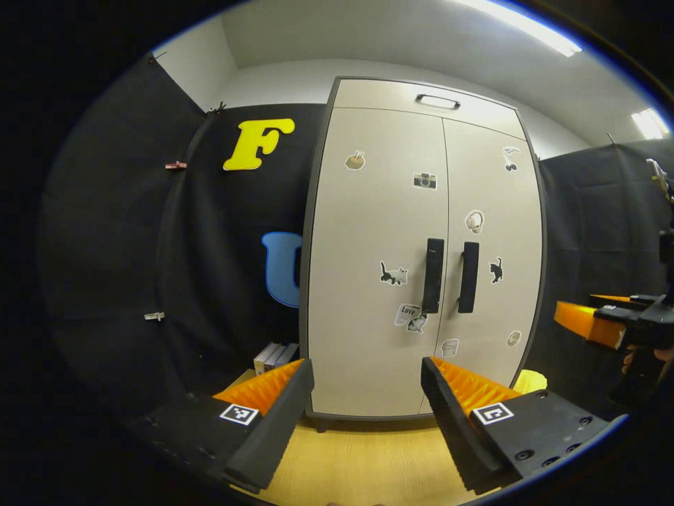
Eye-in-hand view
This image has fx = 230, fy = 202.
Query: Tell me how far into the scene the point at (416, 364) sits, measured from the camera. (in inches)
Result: 15.3 in
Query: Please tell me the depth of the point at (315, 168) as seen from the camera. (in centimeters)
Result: 42.0 cm
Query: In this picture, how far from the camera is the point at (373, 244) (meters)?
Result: 0.402 m
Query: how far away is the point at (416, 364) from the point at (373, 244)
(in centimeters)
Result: 29.5 cm
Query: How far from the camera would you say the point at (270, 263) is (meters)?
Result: 0.848 m
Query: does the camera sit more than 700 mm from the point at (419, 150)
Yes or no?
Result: no
